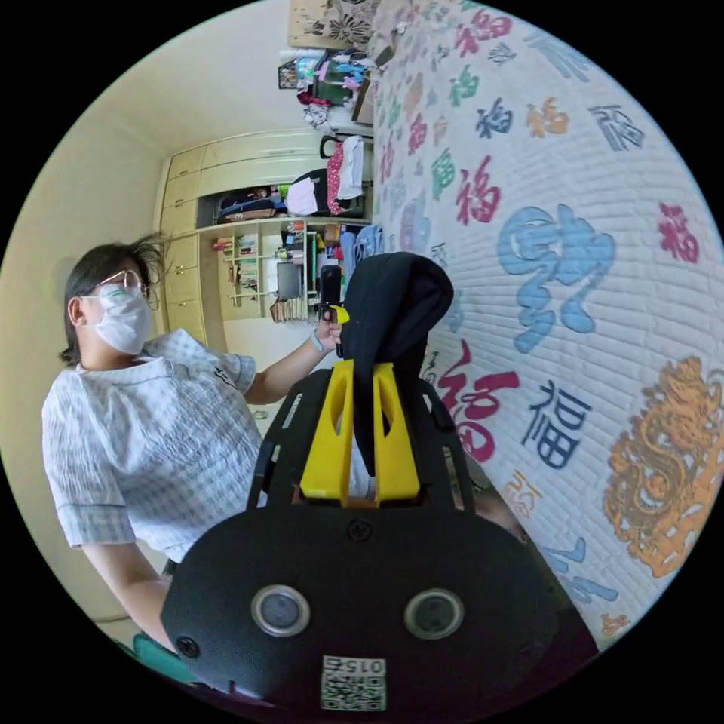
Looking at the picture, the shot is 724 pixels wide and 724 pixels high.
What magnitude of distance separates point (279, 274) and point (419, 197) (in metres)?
2.61

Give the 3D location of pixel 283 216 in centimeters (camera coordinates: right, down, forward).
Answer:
(-94.8, -177.7, 201.5)

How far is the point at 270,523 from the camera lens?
44 mm

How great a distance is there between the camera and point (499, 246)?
0.22m

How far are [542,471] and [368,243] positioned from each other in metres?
0.81

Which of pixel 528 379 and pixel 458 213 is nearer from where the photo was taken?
pixel 528 379

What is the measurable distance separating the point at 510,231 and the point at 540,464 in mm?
282

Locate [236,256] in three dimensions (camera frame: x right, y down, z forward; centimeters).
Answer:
(-176.4, -152.2, 237.5)

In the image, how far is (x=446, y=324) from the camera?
0.39 m

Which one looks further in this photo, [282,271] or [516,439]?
[282,271]

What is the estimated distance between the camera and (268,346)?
313.7 centimetres

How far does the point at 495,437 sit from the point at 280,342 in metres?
3.28

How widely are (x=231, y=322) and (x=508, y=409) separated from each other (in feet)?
11.61

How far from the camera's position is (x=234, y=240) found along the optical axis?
7.481 feet

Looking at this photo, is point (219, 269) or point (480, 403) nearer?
point (480, 403)

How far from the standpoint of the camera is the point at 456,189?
0.891 feet

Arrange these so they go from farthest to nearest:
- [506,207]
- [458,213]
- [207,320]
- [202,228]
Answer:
[207,320], [202,228], [458,213], [506,207]

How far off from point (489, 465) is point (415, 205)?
587 mm

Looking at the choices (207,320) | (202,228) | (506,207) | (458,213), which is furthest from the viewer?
(207,320)

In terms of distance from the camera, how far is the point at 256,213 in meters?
1.86

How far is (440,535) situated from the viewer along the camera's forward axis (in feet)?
0.14

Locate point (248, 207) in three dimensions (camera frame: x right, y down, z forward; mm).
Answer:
(-1345, -1856, 1818)

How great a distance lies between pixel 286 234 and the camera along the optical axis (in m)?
2.32
